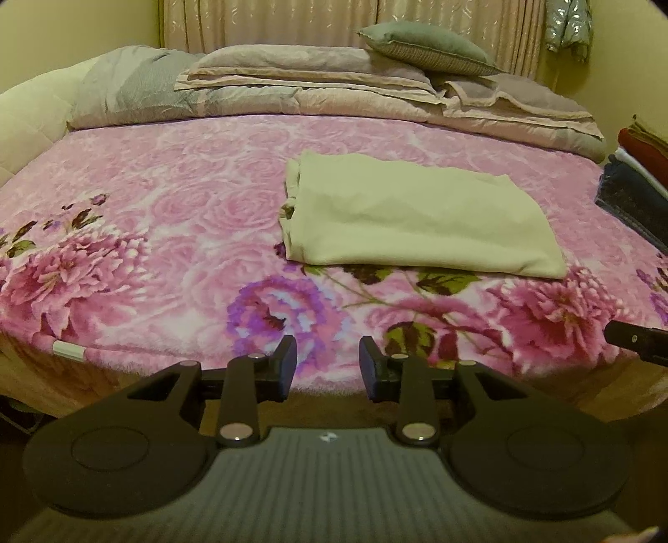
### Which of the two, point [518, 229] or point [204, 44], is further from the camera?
point [204, 44]

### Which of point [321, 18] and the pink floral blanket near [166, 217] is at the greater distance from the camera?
point [321, 18]

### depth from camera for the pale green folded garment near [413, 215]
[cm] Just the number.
37.0

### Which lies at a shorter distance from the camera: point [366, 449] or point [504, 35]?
point [366, 449]

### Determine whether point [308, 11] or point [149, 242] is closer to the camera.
point [149, 242]

